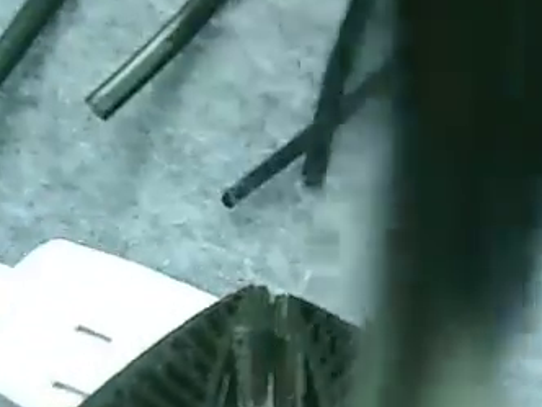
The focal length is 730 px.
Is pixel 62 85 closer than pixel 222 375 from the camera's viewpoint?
No

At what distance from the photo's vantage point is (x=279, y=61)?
0.142 metres

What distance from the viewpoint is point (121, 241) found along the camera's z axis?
0.153 m

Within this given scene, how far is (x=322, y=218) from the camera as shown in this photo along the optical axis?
0.146 metres

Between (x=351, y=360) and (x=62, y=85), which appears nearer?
(x=351, y=360)

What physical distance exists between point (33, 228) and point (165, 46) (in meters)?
0.049

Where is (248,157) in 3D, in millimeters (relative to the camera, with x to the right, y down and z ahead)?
(-4, -9, 146)

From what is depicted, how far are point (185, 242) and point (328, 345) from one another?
4.7 centimetres

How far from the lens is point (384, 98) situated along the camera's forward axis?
140 mm

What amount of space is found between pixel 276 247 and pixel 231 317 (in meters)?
0.033

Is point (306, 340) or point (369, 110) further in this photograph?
point (369, 110)

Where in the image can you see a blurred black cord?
[477, 111]

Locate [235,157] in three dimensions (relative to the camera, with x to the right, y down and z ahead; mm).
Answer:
(-7, -9, 147)

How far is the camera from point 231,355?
0.368 feet

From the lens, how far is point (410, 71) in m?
0.135

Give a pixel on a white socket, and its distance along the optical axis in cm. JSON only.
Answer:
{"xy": [71, 332], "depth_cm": 13.2}

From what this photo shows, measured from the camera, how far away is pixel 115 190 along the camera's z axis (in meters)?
0.152

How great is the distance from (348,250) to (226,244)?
0.081ft

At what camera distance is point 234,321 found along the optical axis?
117 mm
